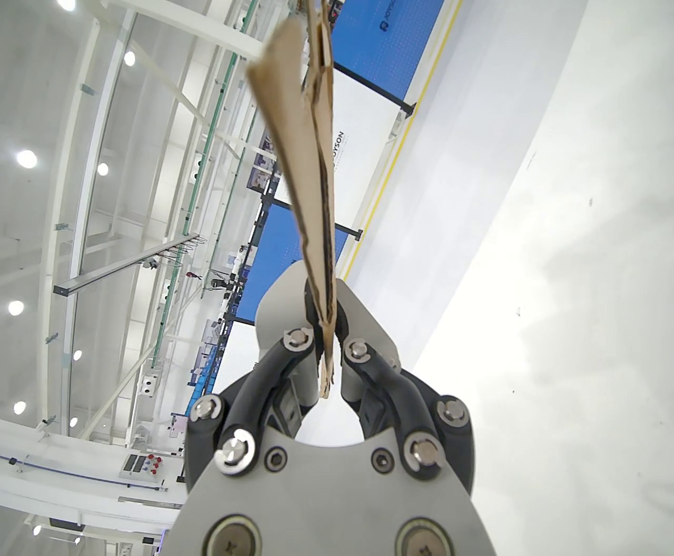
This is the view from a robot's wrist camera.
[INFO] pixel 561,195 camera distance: 0.35 m.
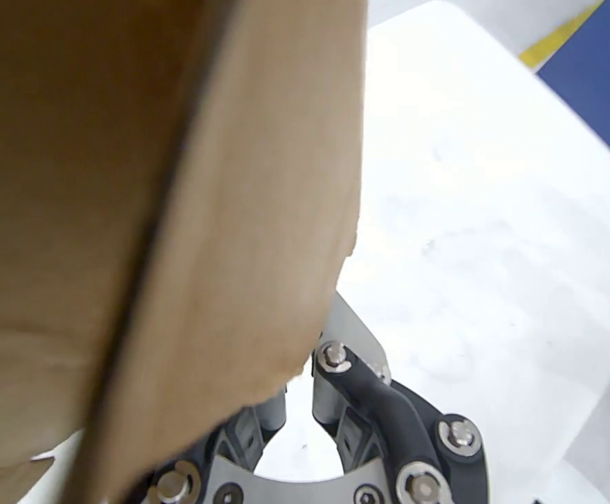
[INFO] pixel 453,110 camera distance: 0.50 m.
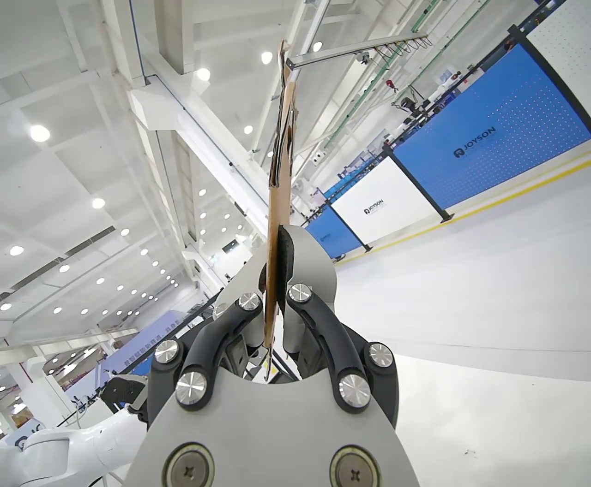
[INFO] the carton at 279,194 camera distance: 0.11 m.
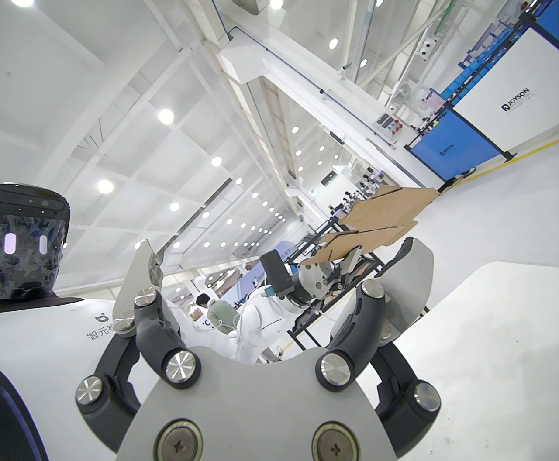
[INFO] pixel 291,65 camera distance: 3.60 m.
